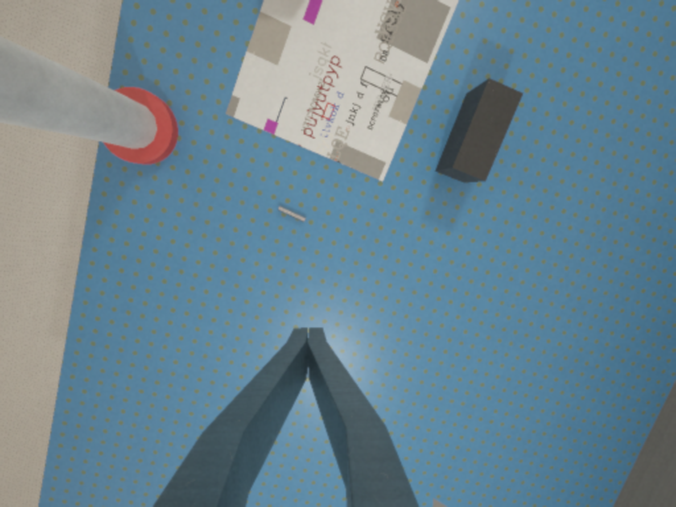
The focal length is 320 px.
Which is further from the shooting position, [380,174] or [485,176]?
[380,174]

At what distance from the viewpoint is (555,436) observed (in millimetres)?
550

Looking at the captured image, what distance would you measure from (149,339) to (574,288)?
0.646 meters

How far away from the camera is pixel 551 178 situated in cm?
47.0

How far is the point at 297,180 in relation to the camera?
44.7cm

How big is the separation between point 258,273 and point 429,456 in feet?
1.360

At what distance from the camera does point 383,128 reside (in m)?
0.441

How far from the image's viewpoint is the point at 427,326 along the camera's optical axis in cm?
49.9

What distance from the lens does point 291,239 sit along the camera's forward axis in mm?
461

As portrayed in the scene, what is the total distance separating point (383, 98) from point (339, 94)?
0.058 m

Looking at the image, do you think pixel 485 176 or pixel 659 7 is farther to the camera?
pixel 659 7

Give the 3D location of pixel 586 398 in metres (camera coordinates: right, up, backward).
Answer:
(0.414, -0.240, -0.540)

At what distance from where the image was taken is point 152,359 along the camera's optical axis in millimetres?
480

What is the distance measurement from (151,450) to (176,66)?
55.9 cm

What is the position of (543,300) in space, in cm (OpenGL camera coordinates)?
(31.8, -7.3, -50.3)

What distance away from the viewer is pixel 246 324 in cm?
47.9

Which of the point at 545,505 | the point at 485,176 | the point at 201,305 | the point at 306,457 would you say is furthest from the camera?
the point at 545,505

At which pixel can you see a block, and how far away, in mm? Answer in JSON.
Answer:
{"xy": [478, 131], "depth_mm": 392}
